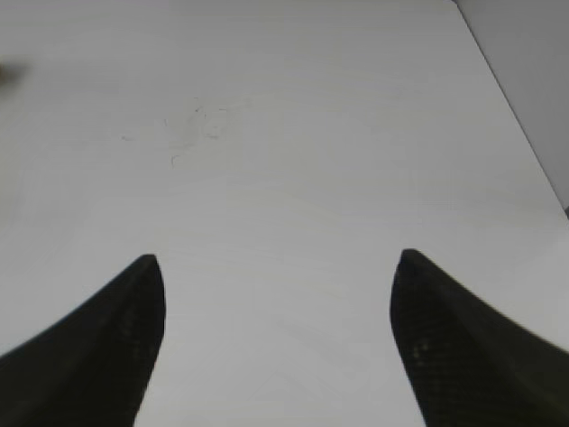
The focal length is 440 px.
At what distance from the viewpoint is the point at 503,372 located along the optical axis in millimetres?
71

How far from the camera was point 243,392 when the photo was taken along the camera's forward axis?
1.002ft

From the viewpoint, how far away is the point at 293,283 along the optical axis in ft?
1.159

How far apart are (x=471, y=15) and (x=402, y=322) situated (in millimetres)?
581

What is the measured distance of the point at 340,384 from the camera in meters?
0.311

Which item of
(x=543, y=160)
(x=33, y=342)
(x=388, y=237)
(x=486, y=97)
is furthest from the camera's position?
(x=486, y=97)

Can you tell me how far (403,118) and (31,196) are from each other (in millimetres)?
366

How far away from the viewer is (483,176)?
0.427 meters

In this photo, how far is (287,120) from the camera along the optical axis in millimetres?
460

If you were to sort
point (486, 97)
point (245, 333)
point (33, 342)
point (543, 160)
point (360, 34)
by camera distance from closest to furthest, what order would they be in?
point (33, 342) < point (245, 333) < point (543, 160) < point (486, 97) < point (360, 34)

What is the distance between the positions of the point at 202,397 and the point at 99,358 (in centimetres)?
24.3

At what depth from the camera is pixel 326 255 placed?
0.369 m

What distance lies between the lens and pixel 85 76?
19.05 inches

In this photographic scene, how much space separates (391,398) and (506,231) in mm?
184

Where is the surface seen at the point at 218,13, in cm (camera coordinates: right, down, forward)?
(-8.5, -25.8, 56.7)

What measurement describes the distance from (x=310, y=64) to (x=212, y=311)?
0.318 m

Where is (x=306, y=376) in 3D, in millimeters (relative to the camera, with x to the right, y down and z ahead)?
(15, 113, 313)

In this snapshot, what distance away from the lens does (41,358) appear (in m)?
0.073

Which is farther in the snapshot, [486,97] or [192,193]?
[486,97]

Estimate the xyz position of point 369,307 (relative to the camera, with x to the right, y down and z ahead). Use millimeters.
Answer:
(65, 72, 345)

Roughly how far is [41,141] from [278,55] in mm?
272

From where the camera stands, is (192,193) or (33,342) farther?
(192,193)
